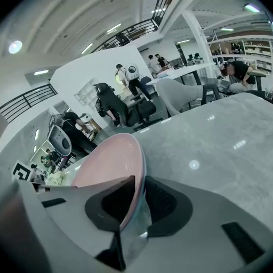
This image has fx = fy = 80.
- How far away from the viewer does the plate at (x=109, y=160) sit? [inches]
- Approximately 7.4 in.
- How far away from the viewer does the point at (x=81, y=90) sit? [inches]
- Approximately 108.0 in.
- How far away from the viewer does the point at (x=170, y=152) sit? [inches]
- Approximately 6.0 in.
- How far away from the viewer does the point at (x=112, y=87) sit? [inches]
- Approximately 112.4 in.
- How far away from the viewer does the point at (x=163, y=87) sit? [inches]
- Approximately 17.2 in.
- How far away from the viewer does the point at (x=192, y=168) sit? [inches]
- Approximately 4.3 in.
